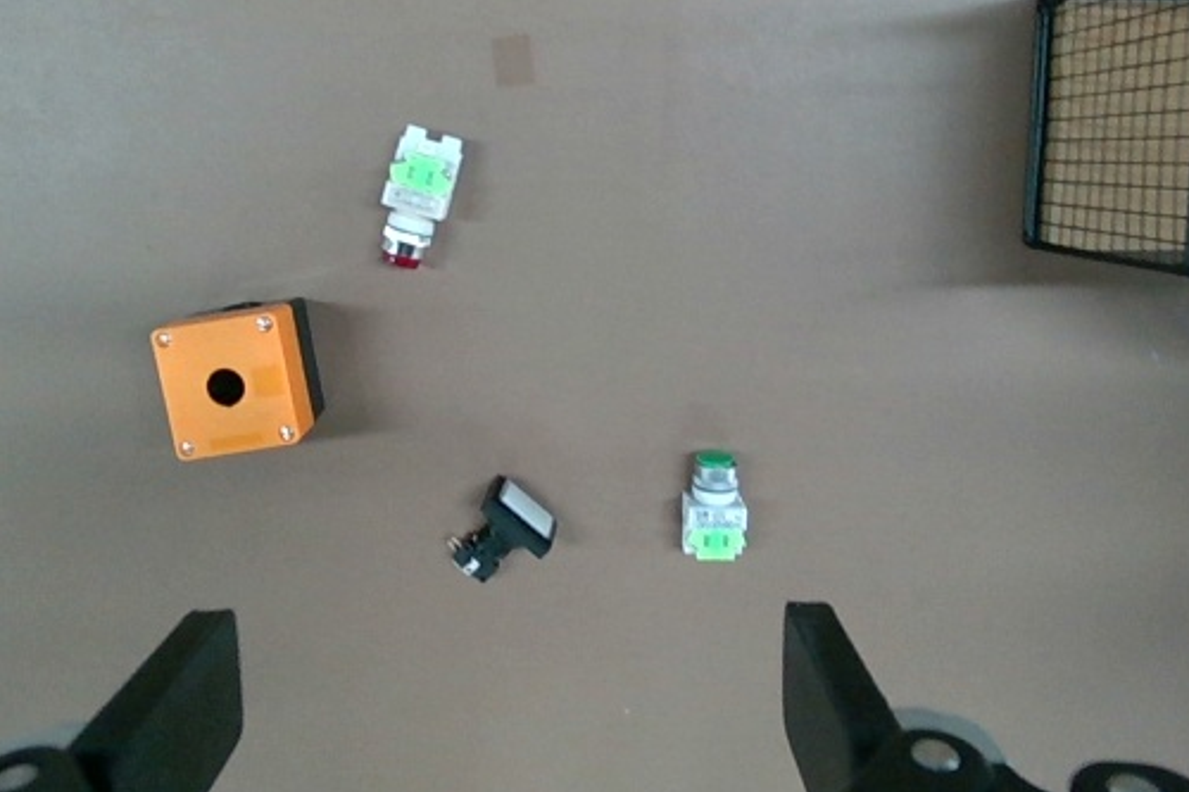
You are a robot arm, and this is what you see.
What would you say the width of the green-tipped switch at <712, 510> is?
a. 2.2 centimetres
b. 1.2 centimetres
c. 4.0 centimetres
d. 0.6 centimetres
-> c. 4.0 centimetres
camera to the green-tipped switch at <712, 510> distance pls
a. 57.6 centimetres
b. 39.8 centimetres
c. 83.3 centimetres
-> a. 57.6 centimetres
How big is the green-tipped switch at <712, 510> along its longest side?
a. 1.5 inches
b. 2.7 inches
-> b. 2.7 inches
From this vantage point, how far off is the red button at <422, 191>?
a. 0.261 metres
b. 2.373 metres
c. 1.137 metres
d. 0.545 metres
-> d. 0.545 metres
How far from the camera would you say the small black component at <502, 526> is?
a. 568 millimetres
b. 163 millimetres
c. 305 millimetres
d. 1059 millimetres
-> a. 568 millimetres
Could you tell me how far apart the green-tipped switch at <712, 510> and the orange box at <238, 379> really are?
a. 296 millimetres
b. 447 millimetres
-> a. 296 millimetres
